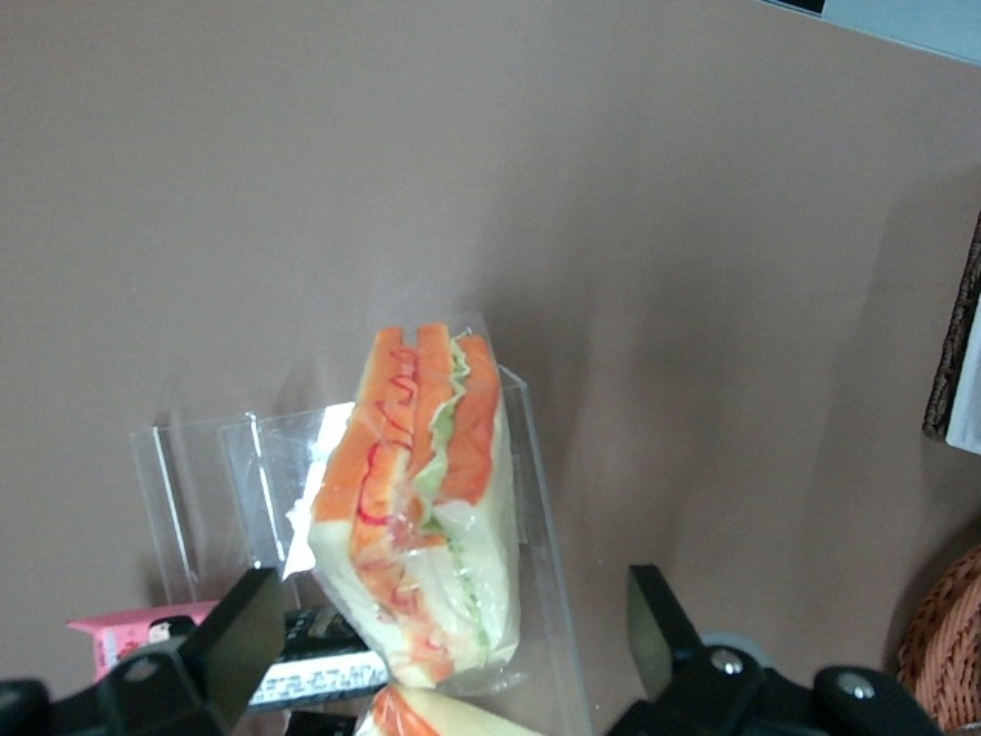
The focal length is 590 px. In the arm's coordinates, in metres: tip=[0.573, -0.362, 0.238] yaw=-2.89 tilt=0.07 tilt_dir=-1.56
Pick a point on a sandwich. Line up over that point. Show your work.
Sandwich: at (413, 492)
Spot straight below the gripper: (461, 558)
Error right in the picture ≈ -0.013 m
Error up in the picture ≈ 0.019 m
Picture right, in the arm's axes = (cos(yaw), sin(yaw)) = (cos(-2.89), sin(-2.89)) = (-0.969, -0.249)
Picture up, in the arm's axes = (-sin(yaw), cos(yaw)) = (0.249, -0.969)
Move = error right × picture right + error up × picture up = -0.013 × (-0.969, -0.249) + 0.019 × (0.249, -0.969) = (0.017, -0.015) m
Goal = tip + move = (0.573, -0.362) + (0.017, -0.015) = (0.590, -0.377) m
Distance to move = √(0.017² + (-0.015)²) = 0.023 m
Lined up before the move (within 0.02 m)? 0.023 ≥ 0.02, so no
